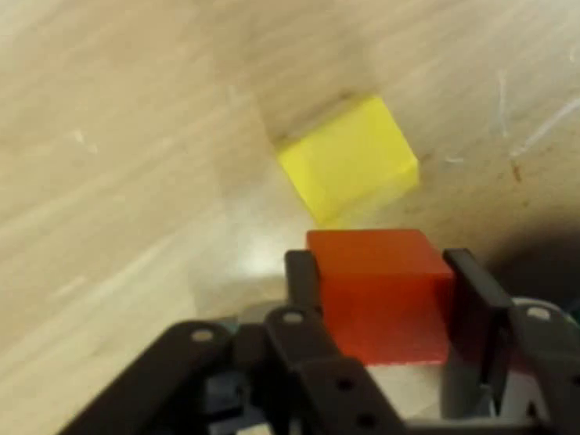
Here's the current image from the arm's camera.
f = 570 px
Does the yellow block fit in 8 centimeters of space side to side? (Y/N) Y.
